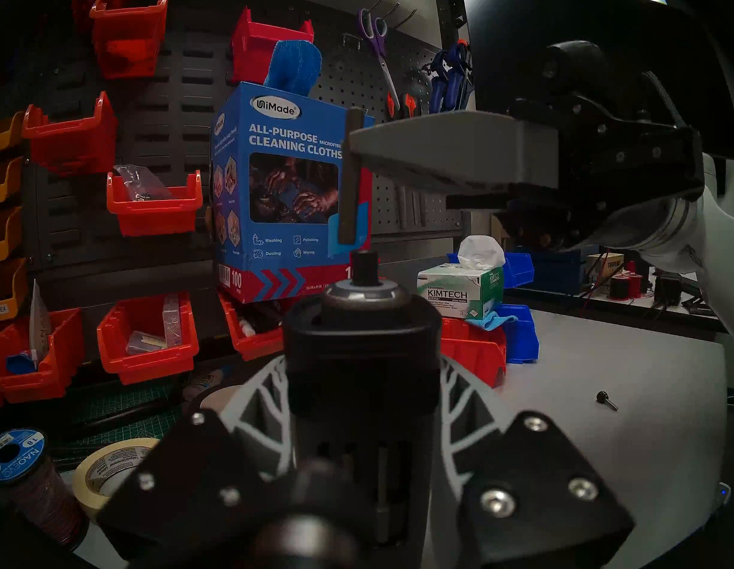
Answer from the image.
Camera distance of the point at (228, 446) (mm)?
I'd say 67mm.
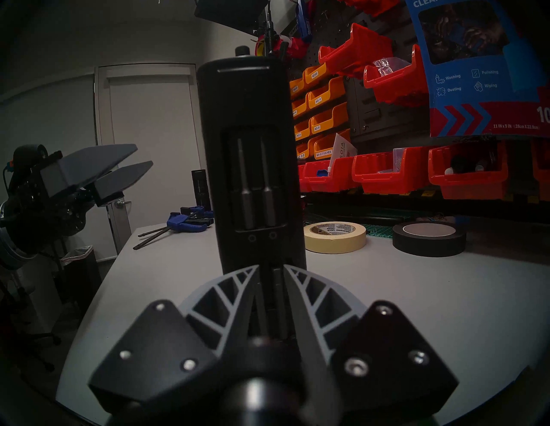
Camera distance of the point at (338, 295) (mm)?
I'd say 83mm.
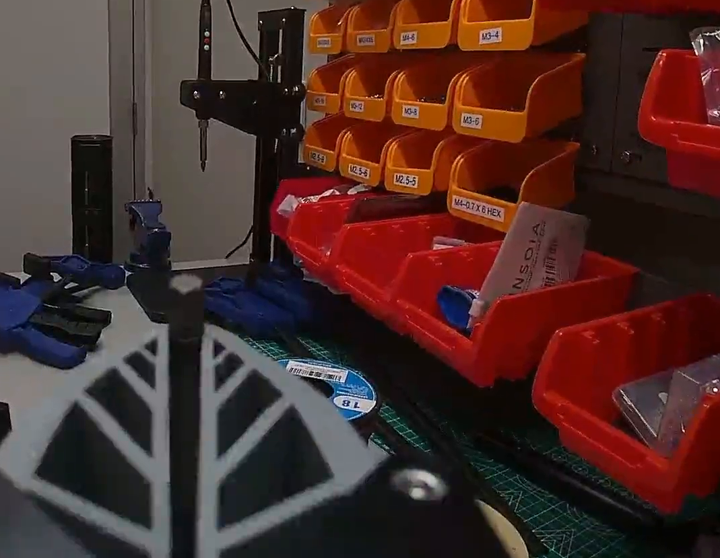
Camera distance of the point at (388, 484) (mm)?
I'd say 82mm.
